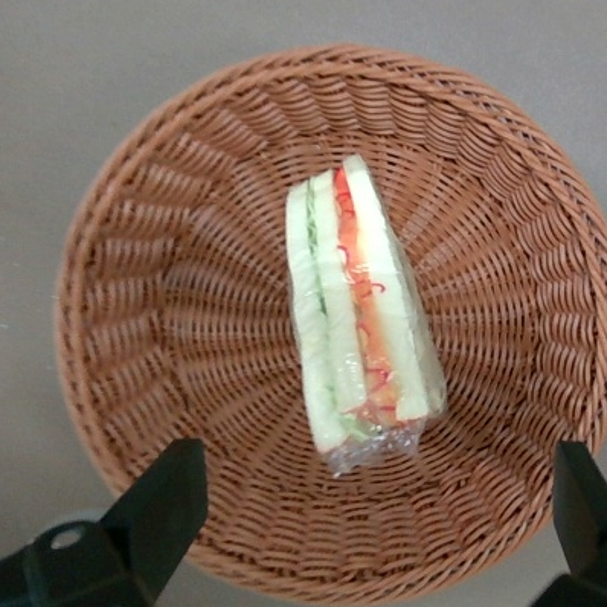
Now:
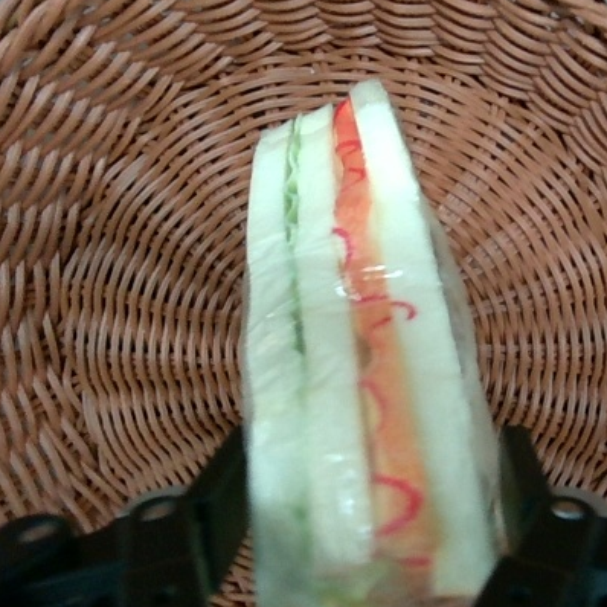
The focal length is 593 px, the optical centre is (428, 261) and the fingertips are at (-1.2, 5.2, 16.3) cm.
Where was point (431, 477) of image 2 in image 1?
[394, 367]
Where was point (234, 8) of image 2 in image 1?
[270, 115]
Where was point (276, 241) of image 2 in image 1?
[305, 254]
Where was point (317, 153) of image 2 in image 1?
[325, 201]
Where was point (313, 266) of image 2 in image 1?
[328, 267]
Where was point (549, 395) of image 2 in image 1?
[481, 347]
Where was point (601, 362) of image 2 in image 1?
[513, 324]
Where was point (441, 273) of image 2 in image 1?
[399, 267]
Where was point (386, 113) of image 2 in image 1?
[365, 176]
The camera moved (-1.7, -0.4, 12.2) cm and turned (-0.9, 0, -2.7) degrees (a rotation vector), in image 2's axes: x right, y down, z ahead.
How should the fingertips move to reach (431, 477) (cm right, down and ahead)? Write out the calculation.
Same point in image 1: (394, 367)
Lens distortion: small
Without the rotation = (394, 367) rotated by (0.9, 0, 2.7) degrees = (389, 356)
Parallax in y = 356 - 477 = -121 px
Pixels from centre = 356 - 261 = 95 px
Depth = (focal length * move down - pixels from centre * move ahead) / parallax = (593 * (-0.4) - 95 * 12.2) / (-121) = (-237.2 - 1159) / (-121) = -1396.2 / (-121) = 11.5 cm
Right of the camera = (x - centre x) * depth / focal length = (431 - 428) * 11.5 / 593 = 0.1 cm
Down from the camera = (y - centre y) * depth / focal length = (477 - 261) * 11.5 / 593 = 4.2 cm
Offset = (right, down, depth) - fingertips = (0.1, 4.2, 11.5) - (-1.2, 5.2, 16.3) = (1.3, -1.0, -4.8) cm
Between the fingers? maybe
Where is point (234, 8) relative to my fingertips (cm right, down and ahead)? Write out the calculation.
Same point in image 1: (270, 115)
Lens distortion: small
Without the rotation = (270, 115) rotated by (0.9, 0, 2.7) degrees = (277, 98)
Parallax in y = 98 - 8 = 90 px
Pixels from centre = 98 - 261 = -163 px
Depth = (focal length * move down - pixels from centre * move ahead) / parallax = (593 * (-0.4) - (-163) * 12.2) / 90 = (-237.2 - (-1988.6)) / 90 = 1751.4 / 90 = 19.5 cm
Right of the camera = (x - centre x) * depth / focal length = (234 - 428) * 19.5 / 593 = -6.4 cm
Down from the camera = (y - centre y) * depth / focal length = (8 - 261) * 19.5 / 593 = -8.3 cm
Offset = (right, down, depth) - fingertips = (-6.4, -8.3, 19.5) - (-1.2, 5.2, 16.3) = (-5.2, -13.5, 3.2) cm
Between the fingers? no
